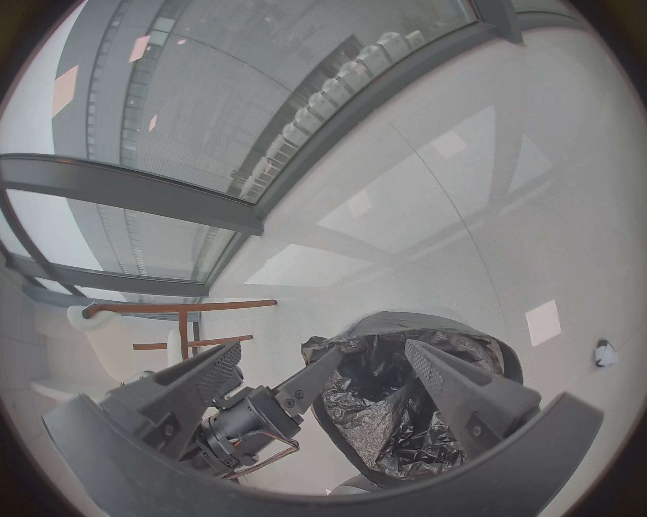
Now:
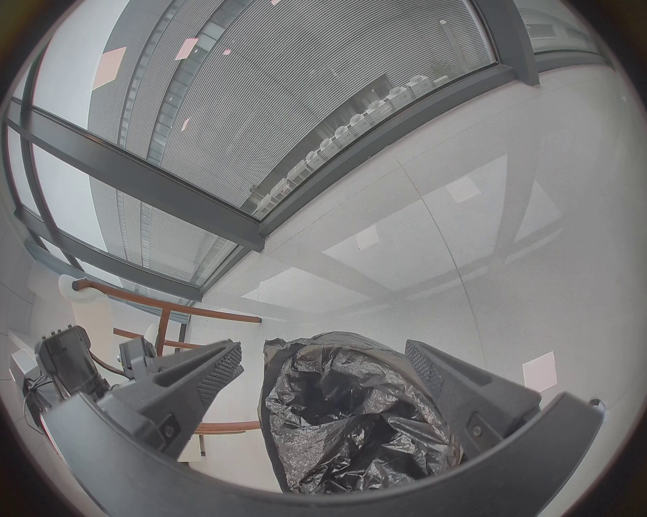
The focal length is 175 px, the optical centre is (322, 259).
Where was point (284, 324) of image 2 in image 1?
[298, 300]
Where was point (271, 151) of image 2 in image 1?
[249, 130]
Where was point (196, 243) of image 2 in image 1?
[189, 240]
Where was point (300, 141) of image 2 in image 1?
[278, 114]
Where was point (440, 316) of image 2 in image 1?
[449, 268]
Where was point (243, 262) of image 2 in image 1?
[244, 249]
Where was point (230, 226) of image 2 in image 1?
[221, 215]
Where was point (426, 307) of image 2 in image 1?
[435, 262]
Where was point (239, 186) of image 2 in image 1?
[220, 172]
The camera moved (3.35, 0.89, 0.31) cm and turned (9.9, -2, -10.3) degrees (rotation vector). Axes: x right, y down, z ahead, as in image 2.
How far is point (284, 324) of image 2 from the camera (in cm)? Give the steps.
In image 1: (298, 300)
Lens distortion: small
Without the rotation = (298, 300) rotated by (-9.9, 2, 10.3) degrees = (293, 328)
Disparity in x = 293 - 284 = 9 px, too small to triangulate
Depth by eye: about 60.1 cm
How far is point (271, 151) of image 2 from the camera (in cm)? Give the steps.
In image 1: (249, 130)
Lens distortion: too large to triangulate
Depth by eye: about 63.2 cm
